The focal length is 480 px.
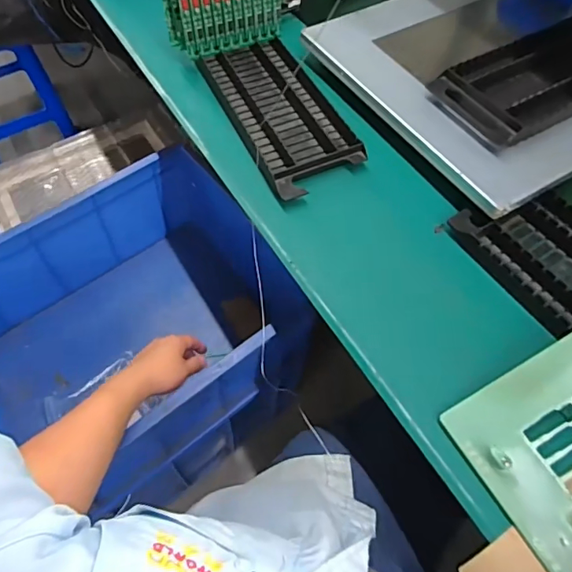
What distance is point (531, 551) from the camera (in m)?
0.467

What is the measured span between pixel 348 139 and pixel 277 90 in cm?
15.2

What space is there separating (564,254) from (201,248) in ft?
2.097

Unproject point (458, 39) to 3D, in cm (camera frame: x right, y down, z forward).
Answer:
(36.4, -54.1, 102.6)

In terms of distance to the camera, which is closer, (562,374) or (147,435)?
(562,374)

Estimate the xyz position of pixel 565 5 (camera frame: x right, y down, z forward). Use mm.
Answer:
(450, -467, 788)

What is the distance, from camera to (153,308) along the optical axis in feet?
3.109

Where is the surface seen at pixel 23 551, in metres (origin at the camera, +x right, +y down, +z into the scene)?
(-0.112, 0.109, 0.206)

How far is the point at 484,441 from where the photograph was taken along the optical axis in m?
0.497

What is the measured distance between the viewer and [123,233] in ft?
3.053

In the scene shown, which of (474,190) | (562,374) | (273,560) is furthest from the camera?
(474,190)

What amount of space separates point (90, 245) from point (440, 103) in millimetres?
648

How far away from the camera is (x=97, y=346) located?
89.9 centimetres

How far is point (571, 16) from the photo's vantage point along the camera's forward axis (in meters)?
0.794

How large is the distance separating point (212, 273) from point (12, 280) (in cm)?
37.6

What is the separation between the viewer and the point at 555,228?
61.5 cm

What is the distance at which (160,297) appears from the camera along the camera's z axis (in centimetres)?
96.5

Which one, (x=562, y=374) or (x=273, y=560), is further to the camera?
(x=562, y=374)

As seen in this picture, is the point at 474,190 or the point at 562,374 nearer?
the point at 562,374

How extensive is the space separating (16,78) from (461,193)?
5.449ft

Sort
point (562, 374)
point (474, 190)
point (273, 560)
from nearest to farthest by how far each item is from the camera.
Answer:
point (273, 560), point (562, 374), point (474, 190)

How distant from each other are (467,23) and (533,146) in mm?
516

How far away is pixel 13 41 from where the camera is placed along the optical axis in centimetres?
126.3
